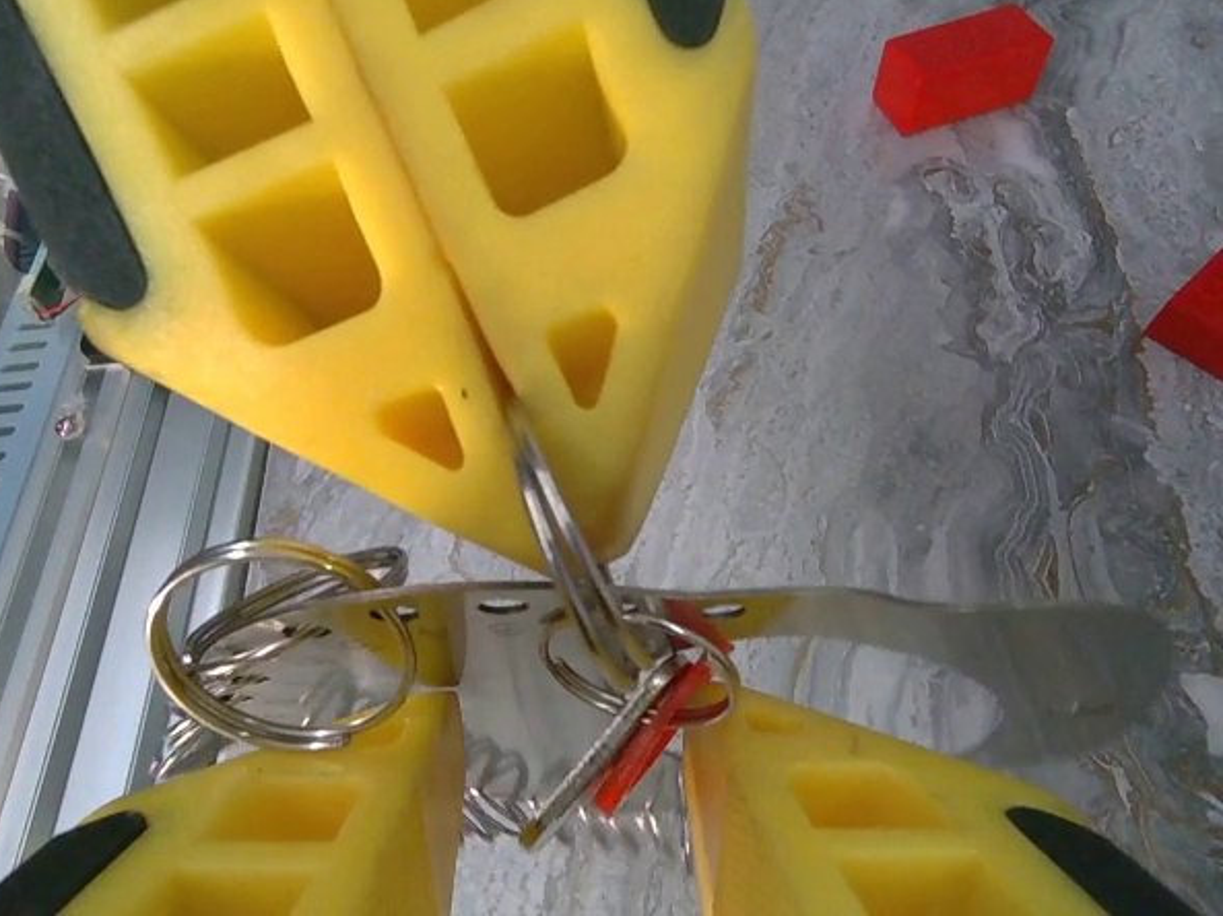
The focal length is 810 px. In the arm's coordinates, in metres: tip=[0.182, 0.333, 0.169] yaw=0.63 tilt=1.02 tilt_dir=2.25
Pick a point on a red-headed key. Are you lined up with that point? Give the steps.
Red-headed key: pixel (650, 727)
Going straight down, the gripper lands at: (574, 726)
Gap right in the picture ≈ 0.008 m
Gap up in the picture ≈ -0.002 m
Picture right, in the arm's axes = (cos(yaw), sin(yaw)) = (cos(0.63), sin(0.63)) = (0.808, 0.589)
Picture up, in the arm's axes = (-sin(yaw), cos(yaw)) = (-0.589, 0.808)
Move = gap right · picture right + gap up · picture up = 0.008 · (0.808, 0.589) + (-0.002) · (-0.589, 0.808) = (0.008, 0.003) m
Goal = tip + move = (0.182, 0.333) + (0.008, 0.003) = (0.190, 0.336) m
Length of the move = √(0.008² + 0.003²) = 0.009 m
Lined up (within 0.02 m)? 0.009 < 0.02, so yes
